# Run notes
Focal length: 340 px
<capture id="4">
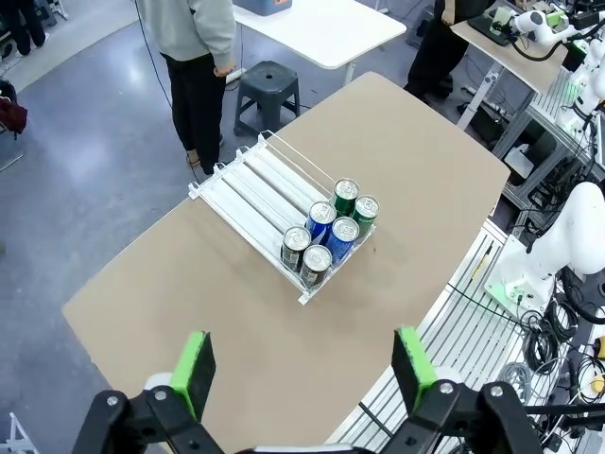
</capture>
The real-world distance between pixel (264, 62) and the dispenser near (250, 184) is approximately 129 cm.
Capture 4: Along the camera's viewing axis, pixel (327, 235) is 68 cm out.
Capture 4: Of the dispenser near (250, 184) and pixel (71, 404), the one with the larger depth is pixel (71, 404).
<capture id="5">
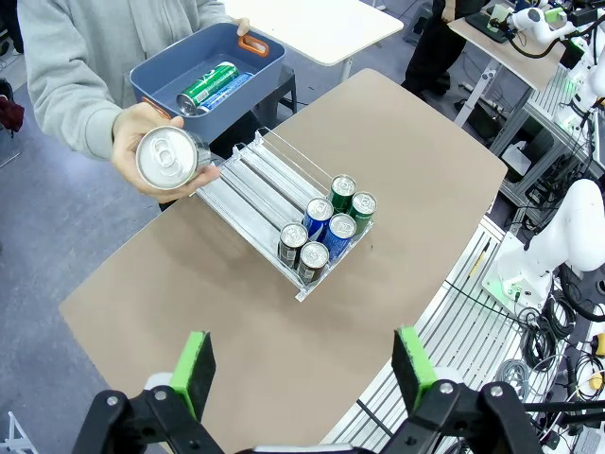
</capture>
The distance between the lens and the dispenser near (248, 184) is 81 cm.
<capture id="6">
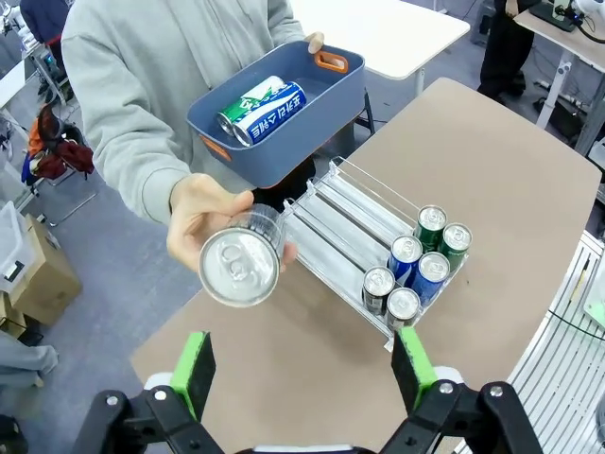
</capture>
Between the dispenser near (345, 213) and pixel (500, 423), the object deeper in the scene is the dispenser near (345, 213).
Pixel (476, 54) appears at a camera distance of 243 cm.
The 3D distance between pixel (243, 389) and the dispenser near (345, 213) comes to 43 cm.
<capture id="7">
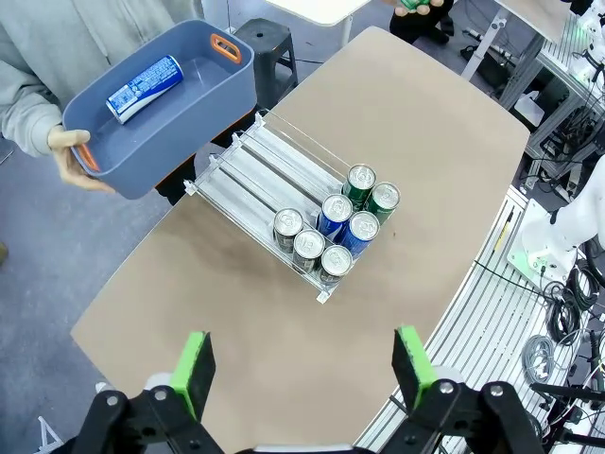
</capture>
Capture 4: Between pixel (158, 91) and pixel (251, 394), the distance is 223 cm.
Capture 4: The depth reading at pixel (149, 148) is 191 cm.
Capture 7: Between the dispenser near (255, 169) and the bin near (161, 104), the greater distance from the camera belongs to the dispenser.
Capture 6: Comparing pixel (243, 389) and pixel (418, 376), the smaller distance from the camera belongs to pixel (418, 376).
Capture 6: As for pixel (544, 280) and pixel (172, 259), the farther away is pixel (172, 259).
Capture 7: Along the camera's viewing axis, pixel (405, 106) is 82 cm out.
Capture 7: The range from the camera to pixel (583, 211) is 61 cm.
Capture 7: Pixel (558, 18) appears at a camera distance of 115 cm.
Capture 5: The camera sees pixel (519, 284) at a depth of 86 cm.
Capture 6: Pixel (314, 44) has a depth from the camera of 57 cm.
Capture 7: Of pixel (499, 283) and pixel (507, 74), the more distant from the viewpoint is pixel (507, 74).
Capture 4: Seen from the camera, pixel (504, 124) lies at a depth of 240 cm.
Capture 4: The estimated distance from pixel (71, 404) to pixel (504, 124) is 347 cm.
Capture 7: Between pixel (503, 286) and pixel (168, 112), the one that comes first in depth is pixel (168, 112).
